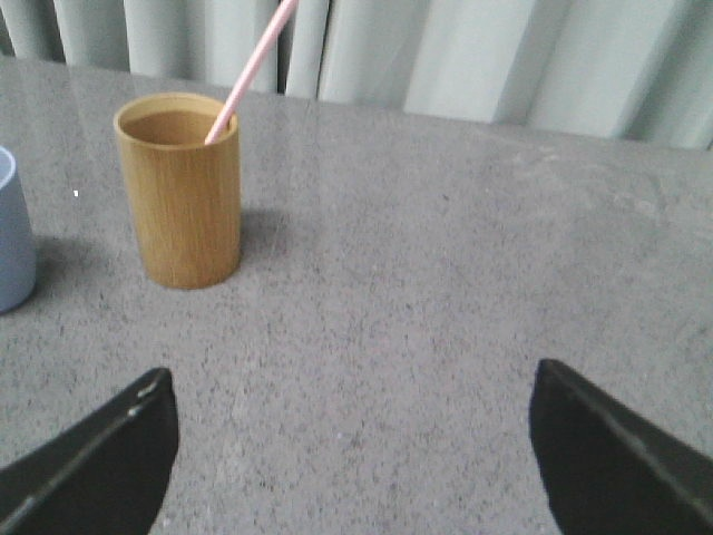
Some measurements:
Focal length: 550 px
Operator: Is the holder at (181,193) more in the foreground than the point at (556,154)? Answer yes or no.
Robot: yes
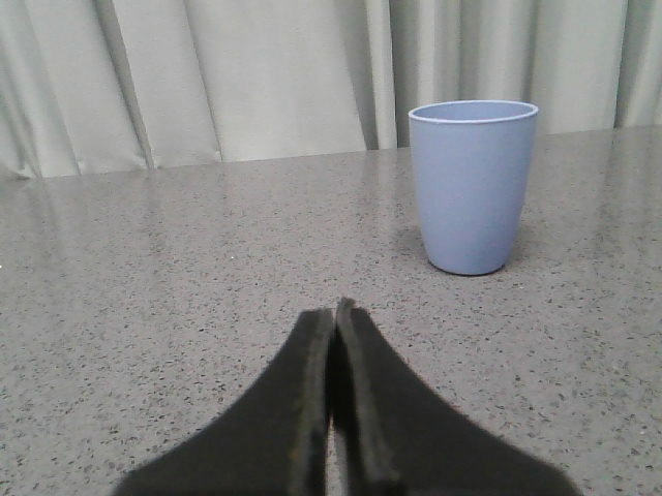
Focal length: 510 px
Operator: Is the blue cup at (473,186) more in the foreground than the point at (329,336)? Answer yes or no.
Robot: no
